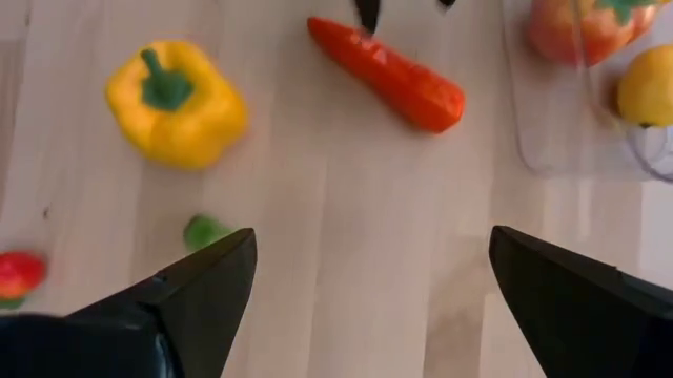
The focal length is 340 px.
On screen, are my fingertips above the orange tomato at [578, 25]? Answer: No.
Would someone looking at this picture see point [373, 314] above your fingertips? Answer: No.
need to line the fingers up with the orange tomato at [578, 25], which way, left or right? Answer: Pretty sure it's right.
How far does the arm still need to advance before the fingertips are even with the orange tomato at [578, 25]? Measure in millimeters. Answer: I'd say 181 millimeters.
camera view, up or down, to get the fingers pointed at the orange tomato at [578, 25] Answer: Move the hand up.
